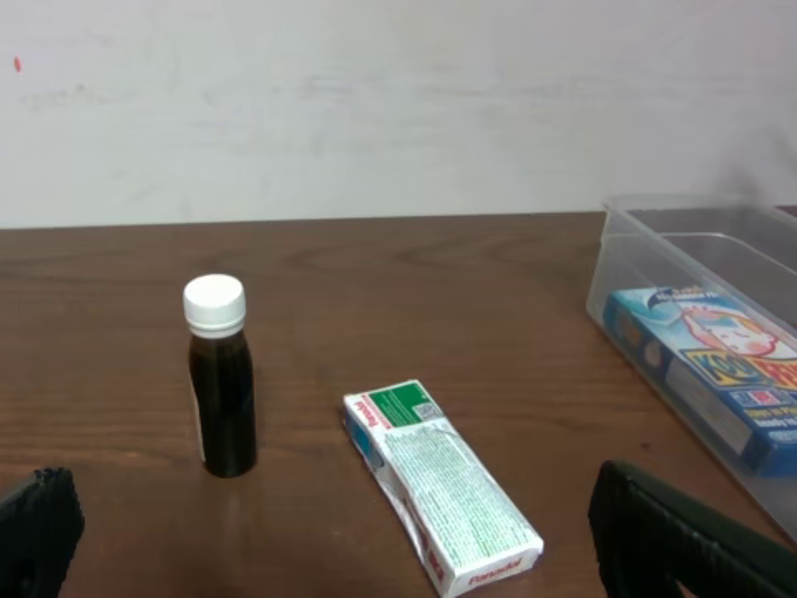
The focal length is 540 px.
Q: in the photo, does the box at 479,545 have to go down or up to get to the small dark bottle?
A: Up.
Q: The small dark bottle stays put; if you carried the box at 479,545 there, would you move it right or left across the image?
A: Left.
